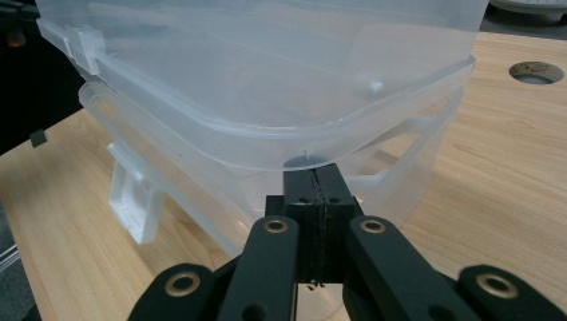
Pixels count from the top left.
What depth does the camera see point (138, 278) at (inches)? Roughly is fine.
About 10 inches.
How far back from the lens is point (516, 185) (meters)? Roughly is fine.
That's 0.24 meters.
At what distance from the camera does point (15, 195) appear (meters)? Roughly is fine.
0.37 meters.
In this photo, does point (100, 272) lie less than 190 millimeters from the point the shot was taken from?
No.
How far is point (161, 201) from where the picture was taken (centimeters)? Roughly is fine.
21 centimeters.
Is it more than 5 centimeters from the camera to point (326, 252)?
Yes.
